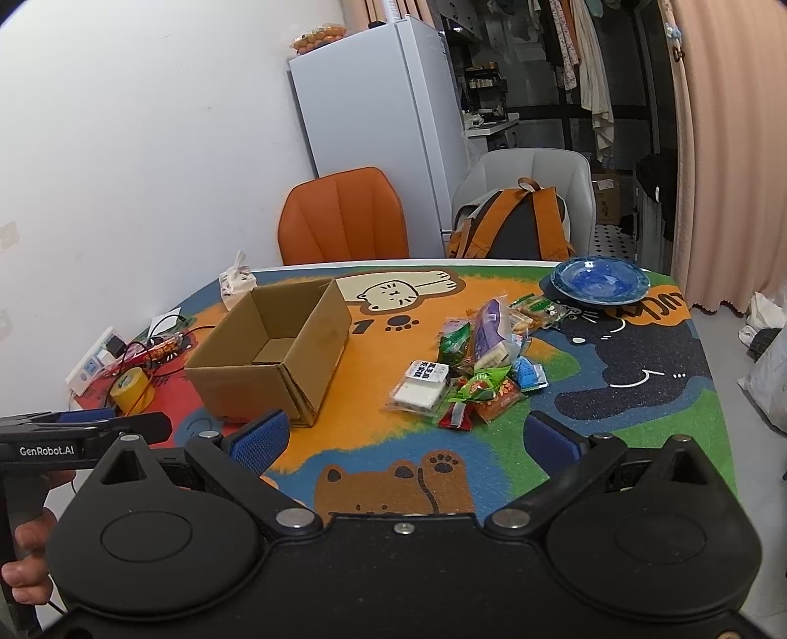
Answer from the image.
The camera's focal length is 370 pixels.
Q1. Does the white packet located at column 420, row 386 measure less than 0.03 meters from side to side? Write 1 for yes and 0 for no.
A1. 0

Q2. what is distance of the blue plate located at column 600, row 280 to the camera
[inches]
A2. Roughly 20.7 inches.

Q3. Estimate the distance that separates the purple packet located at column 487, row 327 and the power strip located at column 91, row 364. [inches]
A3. Roughly 33.0 inches.

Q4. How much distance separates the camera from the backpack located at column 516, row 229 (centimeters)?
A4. Roughly 89.2 centimeters.

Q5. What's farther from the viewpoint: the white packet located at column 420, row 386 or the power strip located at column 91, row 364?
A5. The power strip.

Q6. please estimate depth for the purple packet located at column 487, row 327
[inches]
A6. Roughly 16.1 inches.

